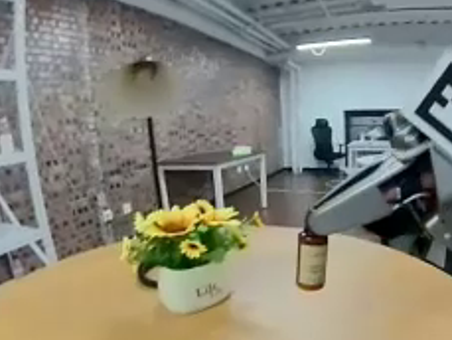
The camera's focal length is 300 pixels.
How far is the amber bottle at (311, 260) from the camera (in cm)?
28.4
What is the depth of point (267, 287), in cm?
56.4
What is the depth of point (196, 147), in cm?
374.0
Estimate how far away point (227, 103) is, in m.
4.38
